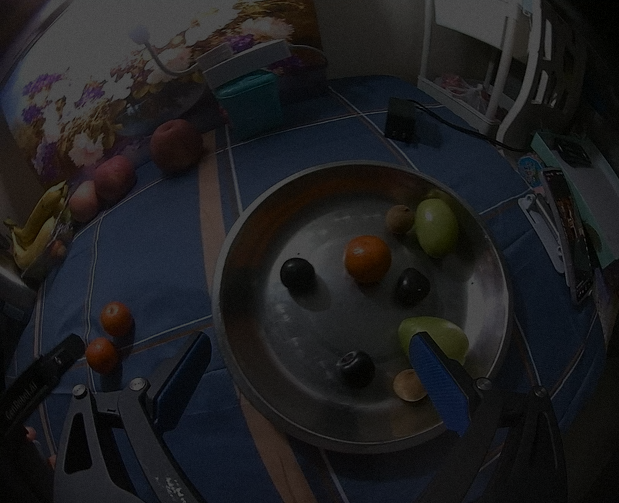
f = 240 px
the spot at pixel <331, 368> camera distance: 16.4cm
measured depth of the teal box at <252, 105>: 25.4cm
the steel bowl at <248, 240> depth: 19.1cm
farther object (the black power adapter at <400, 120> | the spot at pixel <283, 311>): the black power adapter at <400, 120>
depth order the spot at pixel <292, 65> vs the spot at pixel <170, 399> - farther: the spot at pixel <292, 65>
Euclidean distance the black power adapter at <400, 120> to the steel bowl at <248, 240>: 23.6cm
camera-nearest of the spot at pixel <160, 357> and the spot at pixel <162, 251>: the spot at pixel <160, 357>
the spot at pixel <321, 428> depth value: 12.3cm
